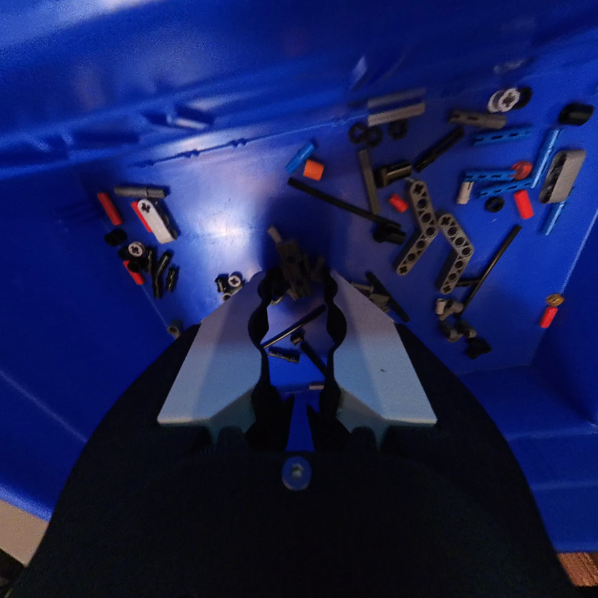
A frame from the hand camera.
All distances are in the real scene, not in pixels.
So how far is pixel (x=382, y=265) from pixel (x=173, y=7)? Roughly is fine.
Around 14 centimetres
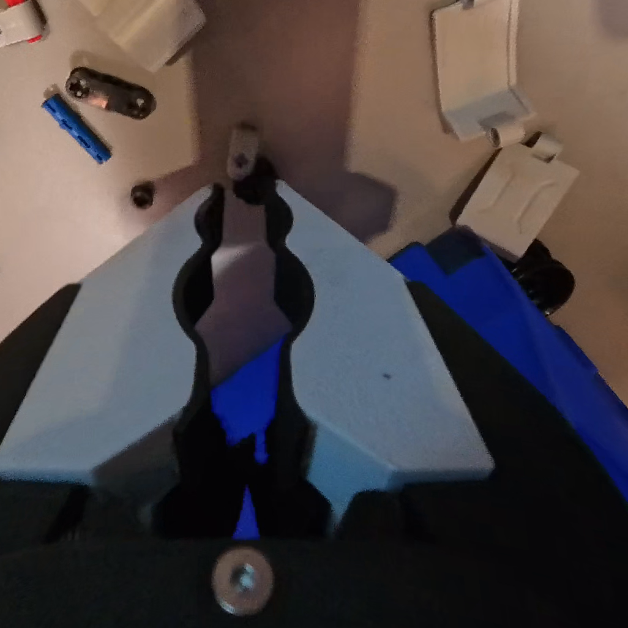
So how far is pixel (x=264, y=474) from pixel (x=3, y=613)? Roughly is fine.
Around 13 centimetres
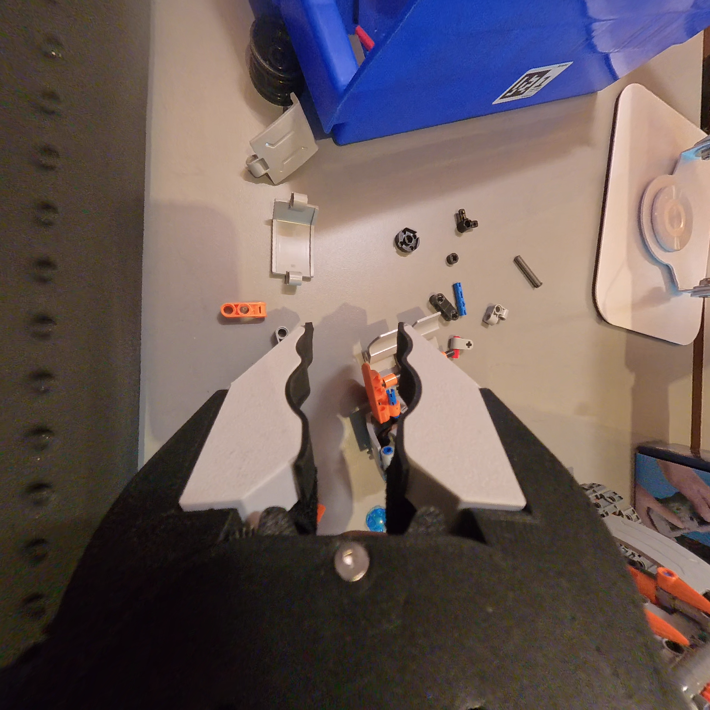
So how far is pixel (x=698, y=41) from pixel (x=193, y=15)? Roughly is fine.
Around 50 centimetres
